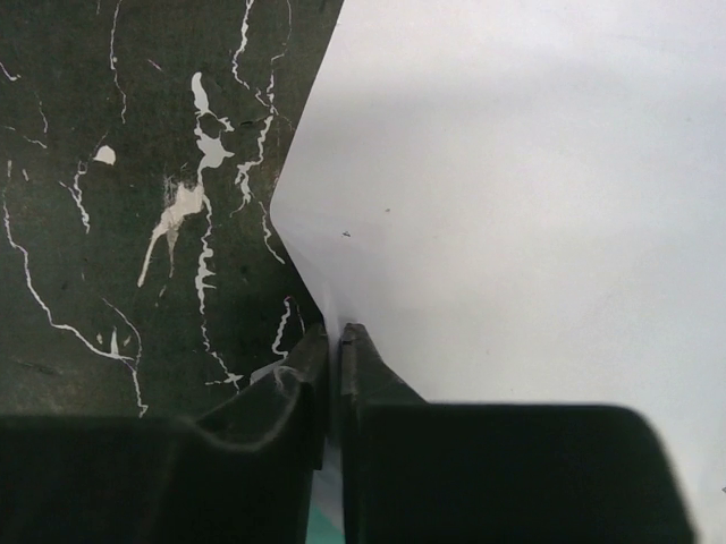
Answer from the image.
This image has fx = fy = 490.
Query: What's the distance from my viewpoint to the point at (508,74) in cm?
Result: 14.0 cm
Query: What's the distance from my viewpoint to the point at (347,105) in cm?
Result: 14.1 cm
Query: What's the distance from my viewpoint to the point at (1,151) in cm?
Result: 14.1 cm
Query: What's the distance from my viewpoint to the point at (140,98) in cm?
Result: 14.0 cm
